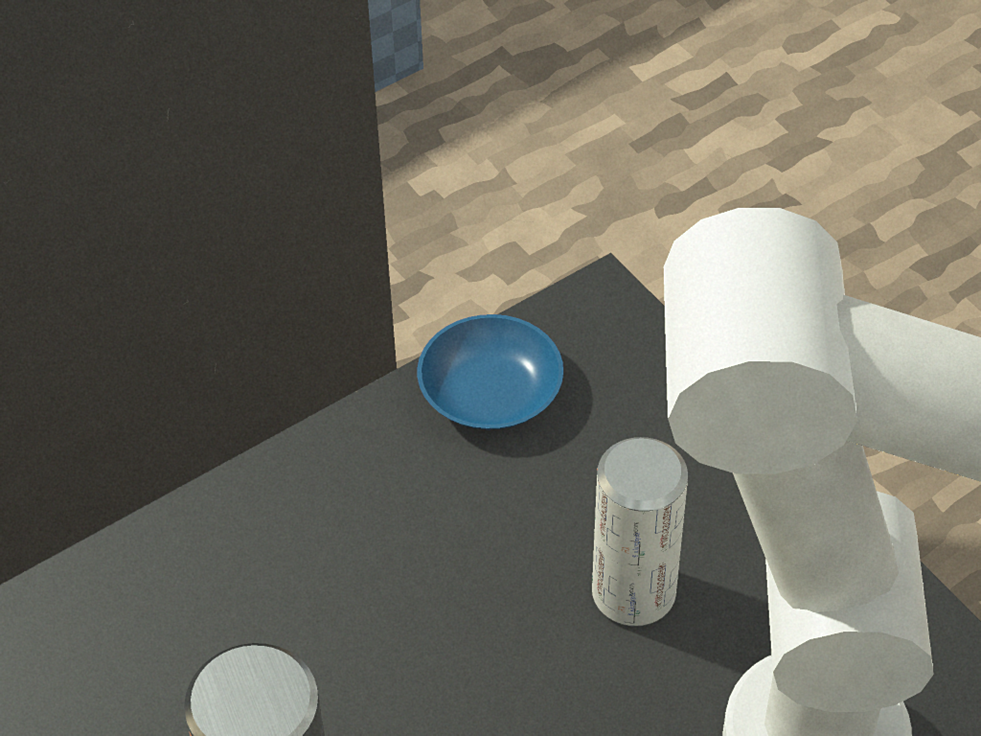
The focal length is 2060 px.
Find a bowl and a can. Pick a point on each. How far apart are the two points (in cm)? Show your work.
Bowl: at (490, 371), depth ≈ 142.0 cm
Can: at (638, 530), depth ≈ 120.8 cm
Offset in the image plane ≈ 12.7 cm
Depth offset = 142.0 − 120.8 = 21.2 cm
Total distance = √(offset in the image plane² + depth offset²) = √(12.7² + 21.2²) = 24.7 cm
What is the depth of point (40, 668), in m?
1.281
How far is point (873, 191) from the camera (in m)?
2.583
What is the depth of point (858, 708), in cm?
110.6
